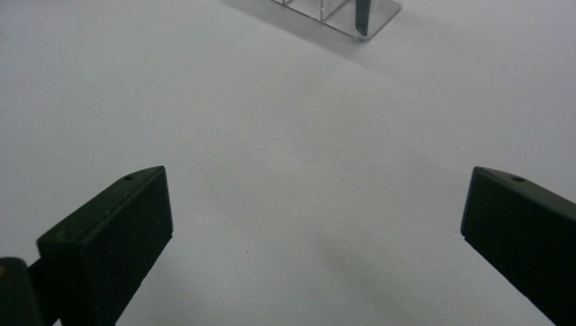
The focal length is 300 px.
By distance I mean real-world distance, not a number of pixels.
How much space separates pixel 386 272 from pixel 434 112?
0.110 metres

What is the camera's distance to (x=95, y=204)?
0.068 meters

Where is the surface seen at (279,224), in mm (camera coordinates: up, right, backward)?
(-35, -5, -167)

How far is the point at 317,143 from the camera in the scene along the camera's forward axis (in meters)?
0.191

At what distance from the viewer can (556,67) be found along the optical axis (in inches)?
8.05

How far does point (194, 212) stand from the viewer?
0.575 ft

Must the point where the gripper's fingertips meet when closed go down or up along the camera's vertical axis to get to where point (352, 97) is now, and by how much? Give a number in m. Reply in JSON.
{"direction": "up", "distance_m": 0.052}

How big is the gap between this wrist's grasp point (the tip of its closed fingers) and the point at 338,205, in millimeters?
64

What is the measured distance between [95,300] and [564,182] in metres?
0.223

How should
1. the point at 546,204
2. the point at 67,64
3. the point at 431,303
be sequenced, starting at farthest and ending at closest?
the point at 67,64 → the point at 431,303 → the point at 546,204

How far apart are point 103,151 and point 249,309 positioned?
14.6cm

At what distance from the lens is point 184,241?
0.549 feet

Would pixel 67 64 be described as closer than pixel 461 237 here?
No

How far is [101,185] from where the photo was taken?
19.0cm

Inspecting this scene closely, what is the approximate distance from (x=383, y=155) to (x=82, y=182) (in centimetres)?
19.5

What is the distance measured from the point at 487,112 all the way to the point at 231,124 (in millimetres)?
170

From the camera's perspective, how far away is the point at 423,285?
146 mm

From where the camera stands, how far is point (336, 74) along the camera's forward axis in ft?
0.714

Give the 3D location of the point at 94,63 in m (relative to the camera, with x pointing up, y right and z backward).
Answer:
(0.084, -0.163, -0.248)

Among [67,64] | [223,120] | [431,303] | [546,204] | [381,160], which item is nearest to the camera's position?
[546,204]

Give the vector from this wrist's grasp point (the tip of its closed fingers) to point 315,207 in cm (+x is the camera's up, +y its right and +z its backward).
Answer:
(-1.9, 0.8, -5.8)

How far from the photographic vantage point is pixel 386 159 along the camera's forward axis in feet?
0.594

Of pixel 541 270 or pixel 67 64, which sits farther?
pixel 67 64

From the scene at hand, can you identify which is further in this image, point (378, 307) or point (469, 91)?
point (469, 91)

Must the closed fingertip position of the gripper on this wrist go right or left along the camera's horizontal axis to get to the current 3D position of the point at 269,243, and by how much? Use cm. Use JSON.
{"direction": "left", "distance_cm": 1.9}

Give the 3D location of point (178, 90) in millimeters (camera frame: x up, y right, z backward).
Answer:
(55, -83, -224)

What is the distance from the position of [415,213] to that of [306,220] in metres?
0.061
